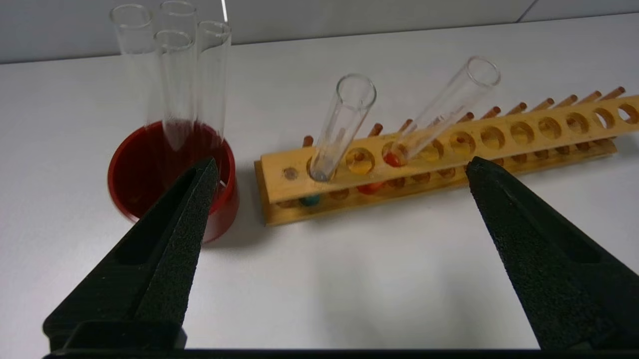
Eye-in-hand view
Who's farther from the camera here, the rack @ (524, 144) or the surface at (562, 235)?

The rack @ (524, 144) is farther.

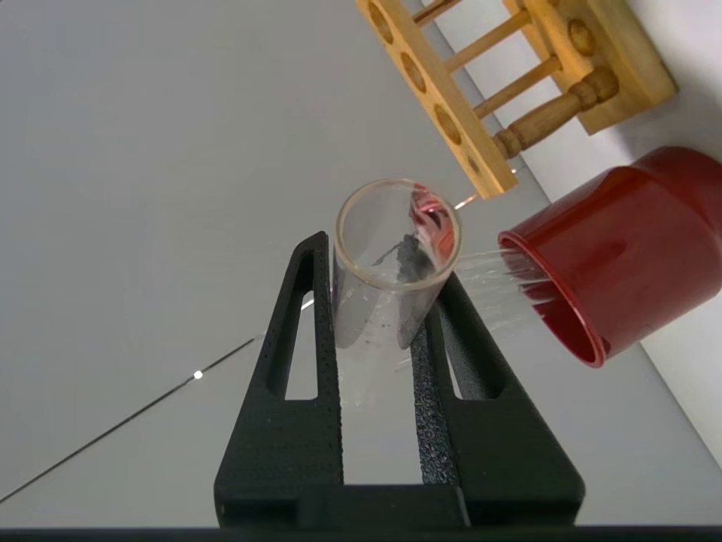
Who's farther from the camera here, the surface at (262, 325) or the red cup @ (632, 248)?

The surface at (262, 325) is farther.

